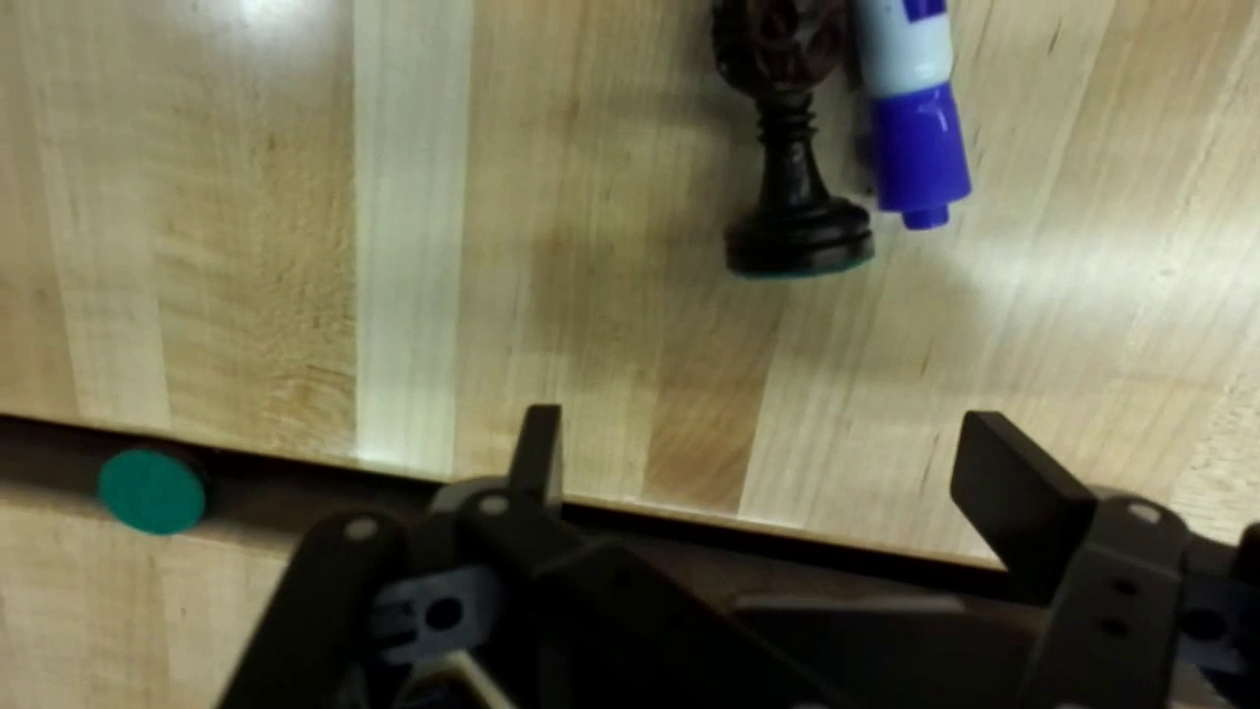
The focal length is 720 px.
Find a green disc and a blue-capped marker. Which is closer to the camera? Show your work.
Green disc: pixel (154, 490), depth ≈ 19.8 cm
Blue-capped marker: pixel (921, 149), depth ≈ 14.3 cm
Compare the depths: 14.3 < 19.8
Closer to the camera: blue-capped marker
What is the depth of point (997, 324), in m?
0.170
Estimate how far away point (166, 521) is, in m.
0.202
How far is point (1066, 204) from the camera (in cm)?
16.0
